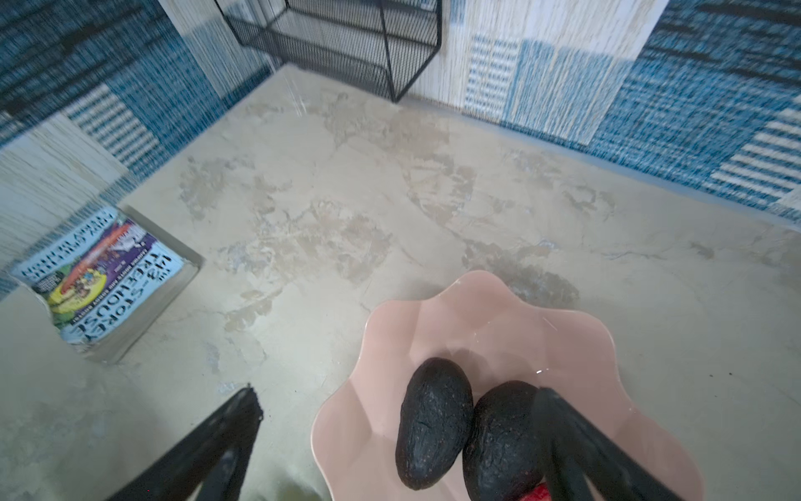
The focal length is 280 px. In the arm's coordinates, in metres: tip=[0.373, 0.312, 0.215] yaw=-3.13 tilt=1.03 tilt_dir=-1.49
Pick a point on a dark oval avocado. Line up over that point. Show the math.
Dark oval avocado: pixel (438, 401)
Going straight down, the gripper lands at: (413, 424)
Error right in the picture ≈ 0.019 m
Error up in the picture ≈ 0.014 m
Picture right, in the arm's axes = (cos(yaw), sin(yaw)) = (cos(-3.13), sin(-3.13)) = (-1.000, -0.012)
Picture up, in the arm's axes = (-sin(yaw), cos(yaw)) = (0.012, -1.000)
Move = error right × picture right + error up × picture up = 0.019 × (-1.000, -0.012) + 0.014 × (0.012, -1.000) = (-0.019, -0.014) m
New position = tip + move = (0.373, 0.312) + (-0.019, -0.014) = (0.354, 0.298) m
Distance to move = √((-0.019)² + (-0.014)²) = 0.024 m
Lined up before moving (within 0.02 m)? 0.024 ≥ 0.02, so no
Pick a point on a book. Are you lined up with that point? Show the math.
Book: pixel (107, 270)
Going straight down, the gripper lands at: (413, 424)
Error right in the picture ≈ -0.381 m
Error up in the picture ≈ 0.158 m
Picture right, in the arm's axes = (cos(yaw), sin(yaw)) = (cos(-3.13), sin(-3.13)) = (-1.000, -0.012)
Picture up, in the arm's axes = (-sin(yaw), cos(yaw)) = (0.012, -1.000)
Move = error right × picture right + error up × picture up = -0.381 × (-1.000, -0.012) + 0.158 × (0.012, -1.000) = (0.383, -0.153) m
New position = tip + move = (0.373, 0.312) + (0.383, -0.153) = (0.756, 0.159) m
Distance to move = √(0.383² + (-0.153)²) = 0.412 m
Lined up (within 0.02 m)? 0.412 ≥ 0.02, so no
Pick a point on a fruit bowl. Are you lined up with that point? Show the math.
Fruit bowl: pixel (507, 340)
Going straight down, the gripper lands at: (413, 424)
Error right in the picture ≈ 0.088 m
Error up in the picture ≈ 0.063 m
Picture right, in the arm's axes = (cos(yaw), sin(yaw)) = (cos(-3.13), sin(-3.13)) = (-1.000, -0.012)
Picture up, in the arm's axes = (-sin(yaw), cos(yaw)) = (0.012, -1.000)
Move = error right × picture right + error up × picture up = 0.088 × (-1.000, -0.012) + 0.063 × (0.012, -1.000) = (-0.087, -0.064) m
New position = tip + move = (0.373, 0.312) + (-0.087, -0.064) = (0.286, 0.248) m
Distance to move = √((-0.087)² + (-0.064)²) = 0.108 m
Lined up (within 0.02 m)? 0.108 ≥ 0.02, so no
